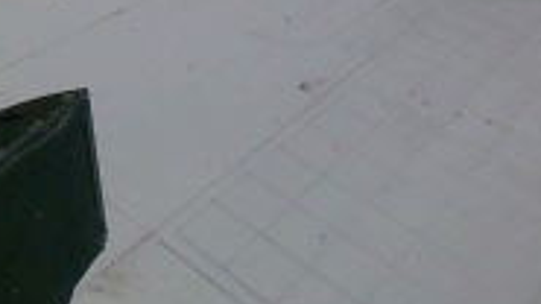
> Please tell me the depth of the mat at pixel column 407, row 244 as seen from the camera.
Maybe 24.3 cm.
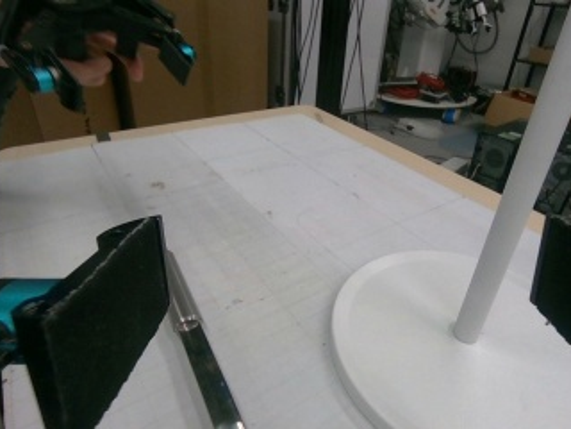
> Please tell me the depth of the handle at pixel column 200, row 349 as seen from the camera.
Maybe 27.4 cm.
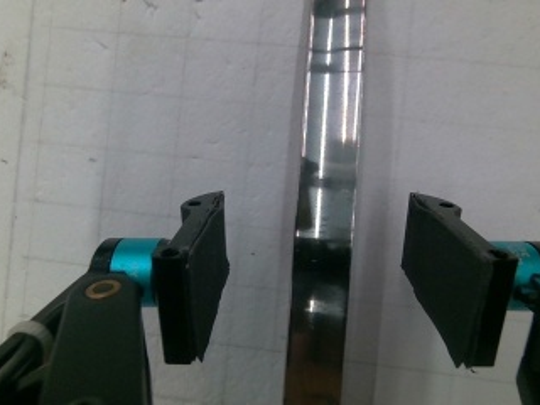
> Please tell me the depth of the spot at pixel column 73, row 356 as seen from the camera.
Maybe 5.2 cm.
